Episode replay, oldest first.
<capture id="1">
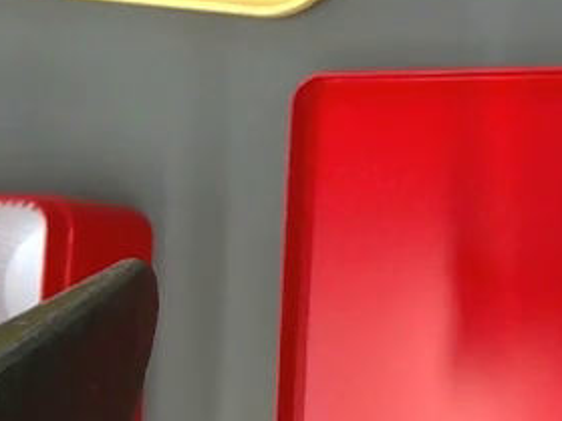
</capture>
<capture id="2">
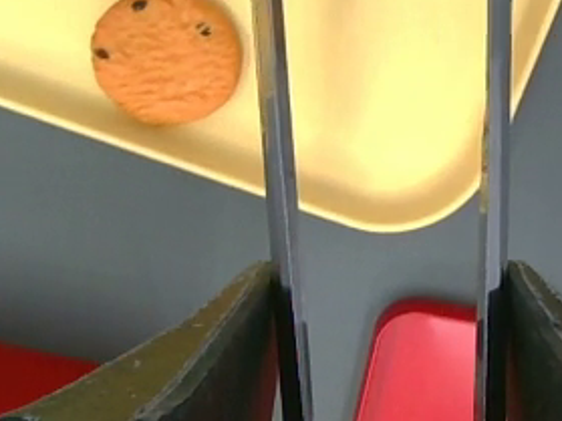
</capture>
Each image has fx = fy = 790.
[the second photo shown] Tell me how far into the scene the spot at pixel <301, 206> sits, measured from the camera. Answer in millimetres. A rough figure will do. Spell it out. two hundred fifty-one millimetres
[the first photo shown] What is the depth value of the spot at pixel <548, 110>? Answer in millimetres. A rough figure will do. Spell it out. two hundred eighty-five millimetres
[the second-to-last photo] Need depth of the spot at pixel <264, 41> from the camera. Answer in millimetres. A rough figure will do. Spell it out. three hundred thirty-four millimetres
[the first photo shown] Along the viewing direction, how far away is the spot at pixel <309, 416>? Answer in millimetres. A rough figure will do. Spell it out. three hundred thirteen millimetres
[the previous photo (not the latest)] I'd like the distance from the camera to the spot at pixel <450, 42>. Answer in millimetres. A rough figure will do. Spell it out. three hundred three millimetres
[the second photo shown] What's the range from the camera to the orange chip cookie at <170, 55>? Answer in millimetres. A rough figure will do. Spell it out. two hundred thirty-seven millimetres
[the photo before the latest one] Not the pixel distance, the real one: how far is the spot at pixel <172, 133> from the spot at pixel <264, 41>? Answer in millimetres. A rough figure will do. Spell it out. fifty-six millimetres
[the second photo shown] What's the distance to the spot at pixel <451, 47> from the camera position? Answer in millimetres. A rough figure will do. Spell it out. two hundred thirty-six millimetres
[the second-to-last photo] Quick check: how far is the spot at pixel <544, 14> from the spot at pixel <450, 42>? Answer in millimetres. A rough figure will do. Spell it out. thirty-eight millimetres
